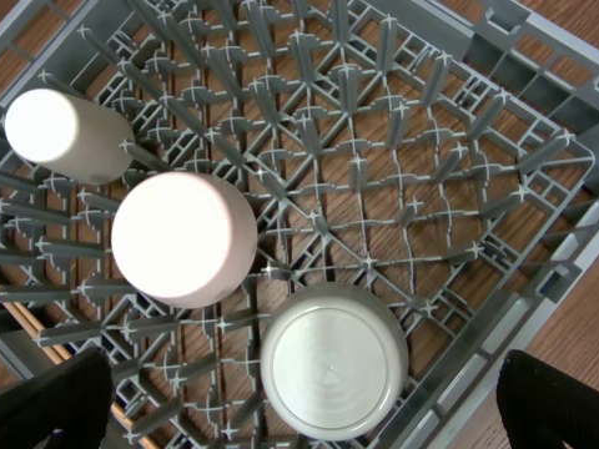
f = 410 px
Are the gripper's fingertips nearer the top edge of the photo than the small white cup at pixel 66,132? nope
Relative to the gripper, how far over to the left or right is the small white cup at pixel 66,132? 18.2 cm to the left
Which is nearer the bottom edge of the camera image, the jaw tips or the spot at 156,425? the spot at 156,425
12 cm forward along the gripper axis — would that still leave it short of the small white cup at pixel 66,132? yep
